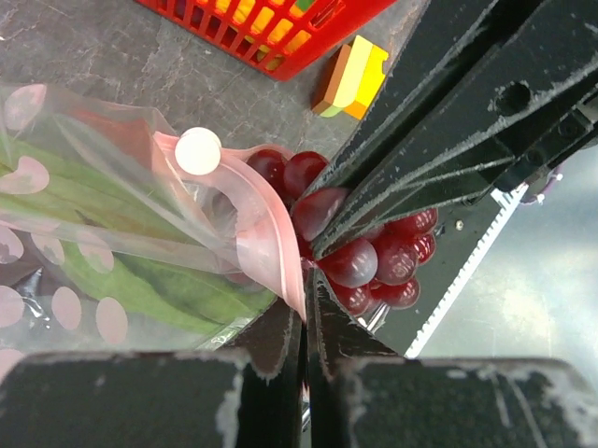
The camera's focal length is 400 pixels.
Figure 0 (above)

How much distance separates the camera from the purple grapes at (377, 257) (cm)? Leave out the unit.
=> 16.4
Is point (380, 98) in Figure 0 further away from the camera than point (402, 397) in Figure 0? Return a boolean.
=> True
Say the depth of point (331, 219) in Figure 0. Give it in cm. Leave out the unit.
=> 13.6
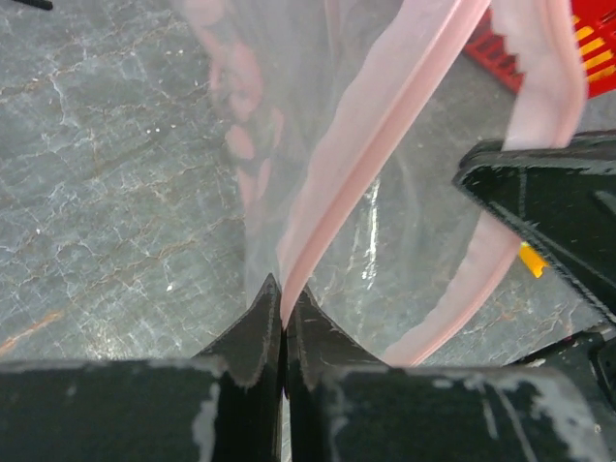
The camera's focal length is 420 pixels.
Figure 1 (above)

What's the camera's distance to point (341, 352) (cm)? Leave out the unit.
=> 8.3
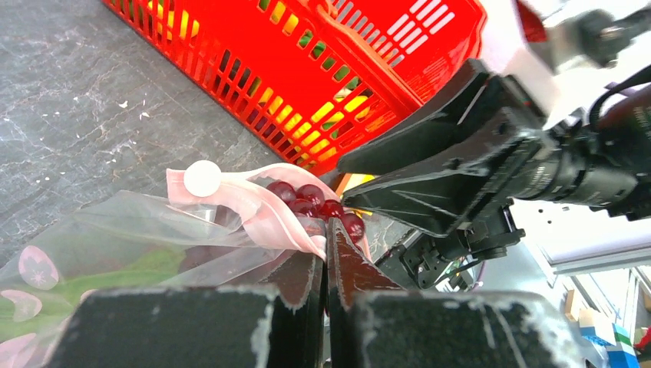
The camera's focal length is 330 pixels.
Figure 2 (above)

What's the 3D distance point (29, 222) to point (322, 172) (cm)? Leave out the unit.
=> 31.3
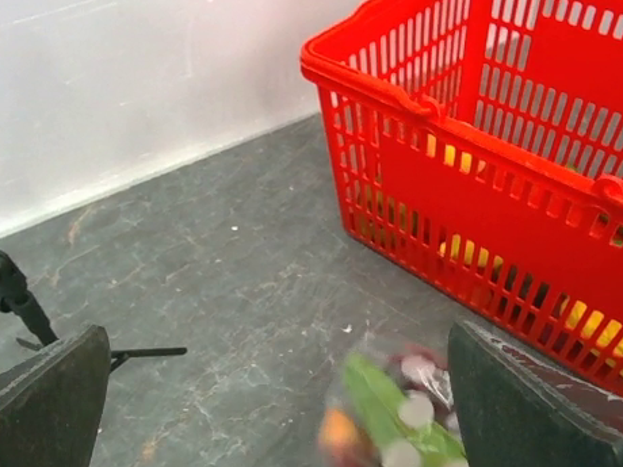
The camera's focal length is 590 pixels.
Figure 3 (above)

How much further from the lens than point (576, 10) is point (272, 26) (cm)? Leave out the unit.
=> 13.6
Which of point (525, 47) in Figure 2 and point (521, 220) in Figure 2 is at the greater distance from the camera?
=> point (521, 220) in Figure 2
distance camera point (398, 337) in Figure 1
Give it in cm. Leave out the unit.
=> 37.2
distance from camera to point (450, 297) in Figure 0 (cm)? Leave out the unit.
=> 44.1
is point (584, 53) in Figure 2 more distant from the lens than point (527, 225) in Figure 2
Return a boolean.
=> False
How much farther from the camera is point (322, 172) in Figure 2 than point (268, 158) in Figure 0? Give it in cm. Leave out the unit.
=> 28.9
